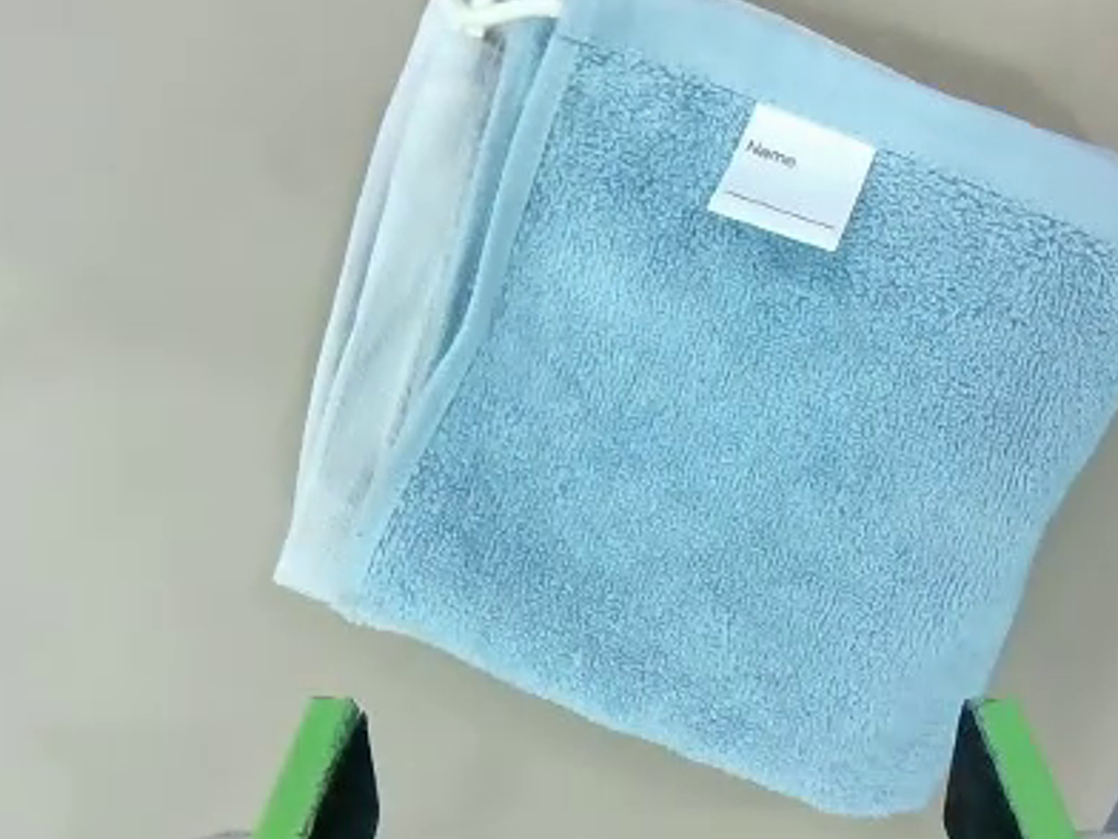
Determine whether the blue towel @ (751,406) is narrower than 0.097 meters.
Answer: Nope.
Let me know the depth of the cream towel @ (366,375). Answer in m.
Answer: Approximately 0.263 meters.
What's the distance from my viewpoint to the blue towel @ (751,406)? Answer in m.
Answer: 0.255 meters or so.
